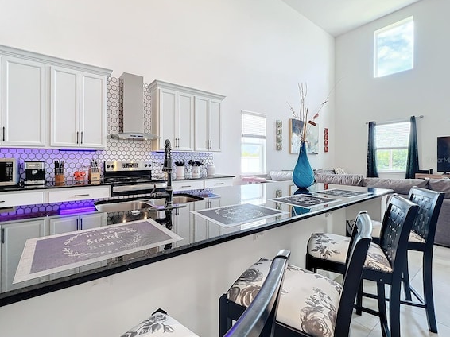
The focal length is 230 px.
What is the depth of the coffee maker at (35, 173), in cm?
252.7
